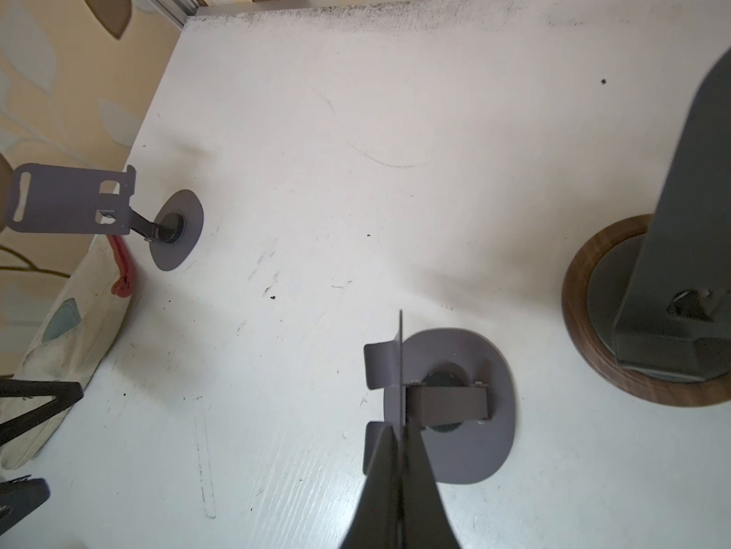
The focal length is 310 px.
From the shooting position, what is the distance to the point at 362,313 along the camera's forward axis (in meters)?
0.235

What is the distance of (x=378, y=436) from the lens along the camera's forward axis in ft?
0.427

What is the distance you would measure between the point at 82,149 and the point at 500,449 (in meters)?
0.607

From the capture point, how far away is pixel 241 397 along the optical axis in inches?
10.83

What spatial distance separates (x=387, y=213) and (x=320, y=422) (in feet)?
0.510

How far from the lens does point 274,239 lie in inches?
11.50

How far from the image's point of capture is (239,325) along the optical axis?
292 millimetres

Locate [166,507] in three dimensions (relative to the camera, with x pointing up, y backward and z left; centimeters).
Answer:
(-18.8, -29.2, 17.0)

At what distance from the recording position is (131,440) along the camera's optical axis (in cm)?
33.2

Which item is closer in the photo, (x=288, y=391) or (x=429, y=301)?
(x=429, y=301)

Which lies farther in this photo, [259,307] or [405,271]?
[259,307]

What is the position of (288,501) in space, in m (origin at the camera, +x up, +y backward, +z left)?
(-0.154, -0.236, 0.055)

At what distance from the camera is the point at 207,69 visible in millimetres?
402

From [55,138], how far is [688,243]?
63.4cm

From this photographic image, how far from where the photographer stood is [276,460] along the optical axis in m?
0.247

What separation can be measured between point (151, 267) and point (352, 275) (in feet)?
0.857

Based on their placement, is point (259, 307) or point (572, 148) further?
point (259, 307)

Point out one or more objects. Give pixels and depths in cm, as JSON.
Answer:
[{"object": "phone stand", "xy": [473, 452], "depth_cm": 17.7}]
